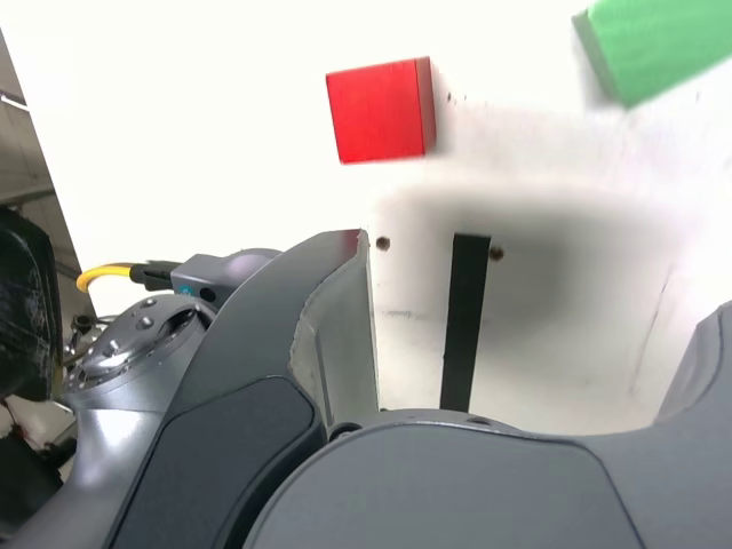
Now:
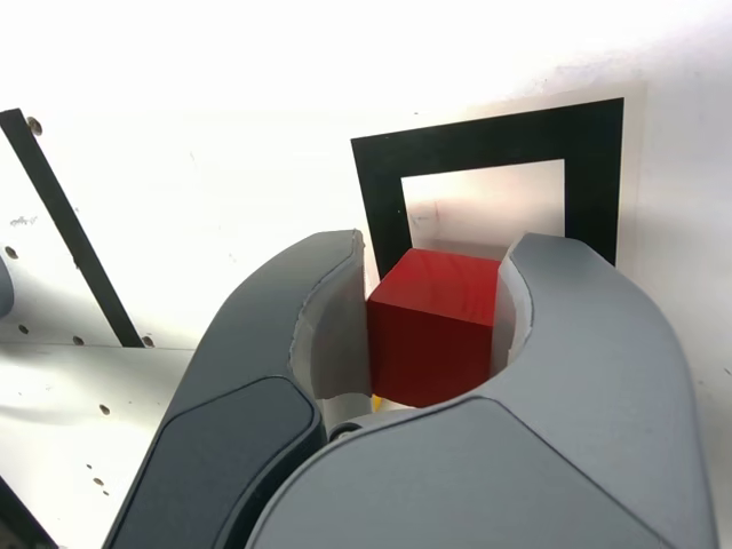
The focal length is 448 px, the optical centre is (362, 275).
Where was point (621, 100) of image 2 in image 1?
out of view
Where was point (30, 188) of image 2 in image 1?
[442, 293]
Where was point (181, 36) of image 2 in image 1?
[720, 239]
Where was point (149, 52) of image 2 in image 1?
[676, 240]
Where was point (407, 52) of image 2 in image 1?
out of view
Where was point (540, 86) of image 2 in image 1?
out of view
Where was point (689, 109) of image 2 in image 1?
out of view
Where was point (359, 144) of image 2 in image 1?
out of view
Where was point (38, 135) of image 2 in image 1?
[492, 260]
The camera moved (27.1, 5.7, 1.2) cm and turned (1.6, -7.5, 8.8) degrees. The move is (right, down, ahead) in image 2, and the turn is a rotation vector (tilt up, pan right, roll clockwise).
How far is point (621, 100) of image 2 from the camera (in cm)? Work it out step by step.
In image 1: out of view, so can't triangulate
Estimated depth: about 14.7 cm
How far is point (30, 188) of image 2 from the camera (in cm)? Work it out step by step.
In image 1: (442, 293)
Lens distortion: small
With the camera's turn undone = (442, 293) rotated by (-1.6, 7.5, -8.8) degrees = (507, 289)
Disparity in x = 507 - 30 = 477 px
Pixels from centre = 507 - 362 = 145 px
Depth = (focal length * move right - pixels from centre * move ahead) / disparity = (448 * 27.1 - 145 * 1.2) / 477 = (12140.8 - 174) / 477 = 11966.8 / 477 = 25.1 cm
